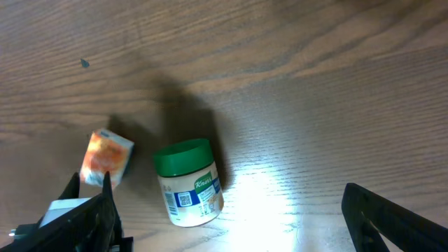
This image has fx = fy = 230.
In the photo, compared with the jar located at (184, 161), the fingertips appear lower.
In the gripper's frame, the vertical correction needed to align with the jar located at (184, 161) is 58 millimetres down.
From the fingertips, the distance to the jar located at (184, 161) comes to 141 millimetres.
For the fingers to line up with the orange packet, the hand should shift 145 millimetres to the left.
